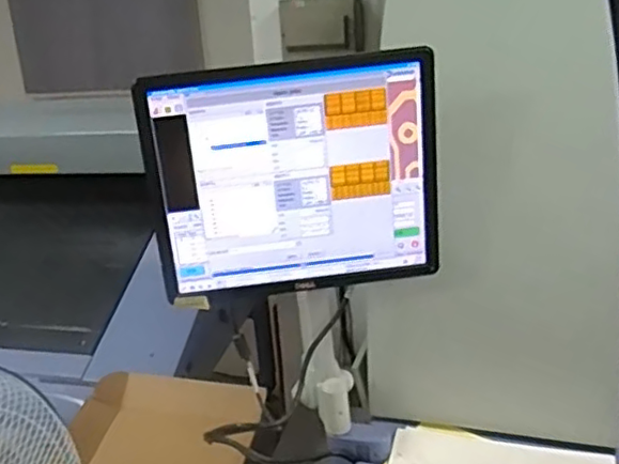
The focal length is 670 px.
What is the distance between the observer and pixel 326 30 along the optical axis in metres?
1.71

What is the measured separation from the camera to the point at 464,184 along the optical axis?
989mm

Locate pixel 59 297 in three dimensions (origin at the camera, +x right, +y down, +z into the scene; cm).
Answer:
(-67.9, 17.8, 177.3)

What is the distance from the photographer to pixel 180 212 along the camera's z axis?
0.85 metres

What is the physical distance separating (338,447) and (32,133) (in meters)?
1.44

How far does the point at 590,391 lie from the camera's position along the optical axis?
96.2cm

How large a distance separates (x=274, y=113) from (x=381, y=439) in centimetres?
51.1

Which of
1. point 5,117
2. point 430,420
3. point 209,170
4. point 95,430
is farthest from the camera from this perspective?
point 5,117

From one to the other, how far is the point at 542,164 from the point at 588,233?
0.12m

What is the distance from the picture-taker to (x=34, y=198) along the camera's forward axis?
1922 millimetres

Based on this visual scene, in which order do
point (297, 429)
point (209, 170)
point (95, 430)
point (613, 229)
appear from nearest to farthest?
point (209, 170) < point (613, 229) < point (95, 430) < point (297, 429)

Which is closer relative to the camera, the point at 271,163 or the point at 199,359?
the point at 271,163

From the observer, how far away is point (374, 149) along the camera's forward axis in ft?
2.79

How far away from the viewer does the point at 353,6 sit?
1.68 m

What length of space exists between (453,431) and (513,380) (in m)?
0.12

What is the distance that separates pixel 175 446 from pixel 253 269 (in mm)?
661

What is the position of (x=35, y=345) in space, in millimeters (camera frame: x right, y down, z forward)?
(-664, 276, 1582)

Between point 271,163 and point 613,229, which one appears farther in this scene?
point 613,229

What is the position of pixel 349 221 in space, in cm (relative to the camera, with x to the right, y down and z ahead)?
(5.2, -1.3, 87.9)

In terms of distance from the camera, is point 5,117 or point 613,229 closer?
point 613,229

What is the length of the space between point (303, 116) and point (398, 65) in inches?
5.14

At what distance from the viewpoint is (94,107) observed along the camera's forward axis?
6.402 feet

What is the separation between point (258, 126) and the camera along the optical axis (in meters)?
0.82
